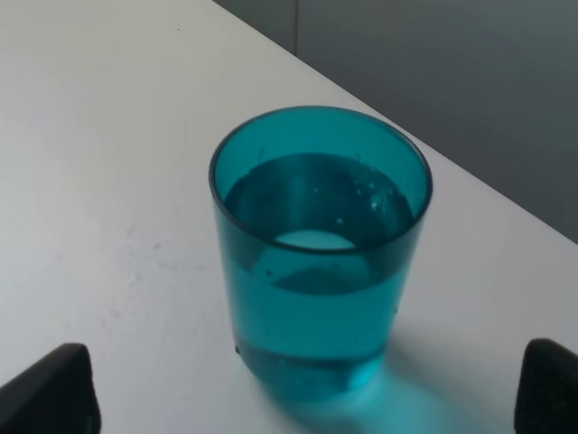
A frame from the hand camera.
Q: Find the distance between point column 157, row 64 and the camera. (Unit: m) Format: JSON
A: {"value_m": 0.396}
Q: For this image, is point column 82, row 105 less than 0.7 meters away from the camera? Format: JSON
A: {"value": true}
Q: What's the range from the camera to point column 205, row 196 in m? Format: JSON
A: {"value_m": 0.310}
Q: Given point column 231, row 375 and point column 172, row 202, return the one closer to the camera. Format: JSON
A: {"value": "point column 231, row 375"}
